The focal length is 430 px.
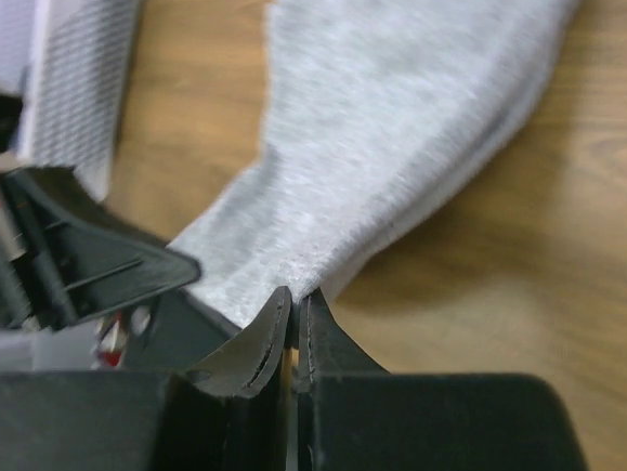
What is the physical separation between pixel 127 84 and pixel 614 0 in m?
0.452

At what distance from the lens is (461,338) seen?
219mm

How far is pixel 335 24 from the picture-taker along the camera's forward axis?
0.274m

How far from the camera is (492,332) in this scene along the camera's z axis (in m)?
0.209

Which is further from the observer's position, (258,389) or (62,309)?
(62,309)

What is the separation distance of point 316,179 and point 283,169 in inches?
1.29

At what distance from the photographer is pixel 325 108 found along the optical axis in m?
0.277

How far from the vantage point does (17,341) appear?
642 millimetres

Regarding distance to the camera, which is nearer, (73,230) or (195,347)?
(73,230)

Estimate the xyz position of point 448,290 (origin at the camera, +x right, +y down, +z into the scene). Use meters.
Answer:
(0.071, 0.029, 0.224)

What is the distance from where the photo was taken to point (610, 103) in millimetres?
178

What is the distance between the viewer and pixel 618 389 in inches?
6.87

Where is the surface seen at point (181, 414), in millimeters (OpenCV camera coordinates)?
(-11, 15, 35)

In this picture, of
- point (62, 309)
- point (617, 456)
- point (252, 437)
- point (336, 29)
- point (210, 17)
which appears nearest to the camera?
point (252, 437)

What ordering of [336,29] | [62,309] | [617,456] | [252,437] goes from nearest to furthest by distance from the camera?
[252,437] → [617,456] → [62,309] → [336,29]

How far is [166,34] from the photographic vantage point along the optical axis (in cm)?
42.1

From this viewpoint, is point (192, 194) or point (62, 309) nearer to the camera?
point (62, 309)

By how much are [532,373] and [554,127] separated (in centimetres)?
11.3

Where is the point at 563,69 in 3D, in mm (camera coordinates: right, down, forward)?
(112, -74, 190)

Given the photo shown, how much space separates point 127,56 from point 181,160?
175 millimetres

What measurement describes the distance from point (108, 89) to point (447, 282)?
44.3 centimetres

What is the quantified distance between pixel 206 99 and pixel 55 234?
0.178 meters

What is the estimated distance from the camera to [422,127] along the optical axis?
0.724 ft
